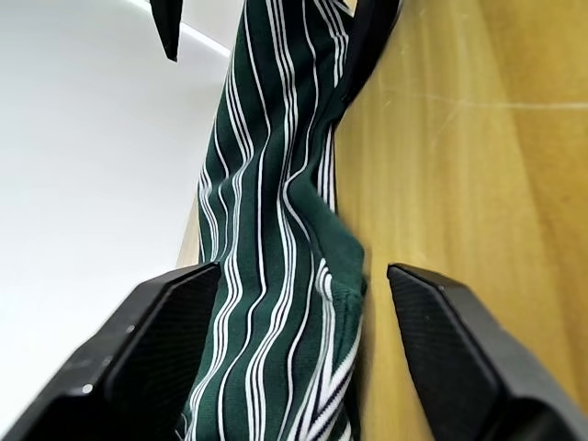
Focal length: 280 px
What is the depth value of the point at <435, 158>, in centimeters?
The depth is 11.0 cm.
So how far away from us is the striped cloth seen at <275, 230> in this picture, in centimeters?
19.3 cm from the camera.
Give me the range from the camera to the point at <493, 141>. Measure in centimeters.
Roughly 9.1 cm.
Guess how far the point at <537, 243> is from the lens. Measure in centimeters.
Maybe 7.7 cm.
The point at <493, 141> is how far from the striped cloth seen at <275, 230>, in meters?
Straight line: 0.132 m.
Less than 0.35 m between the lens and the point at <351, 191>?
yes
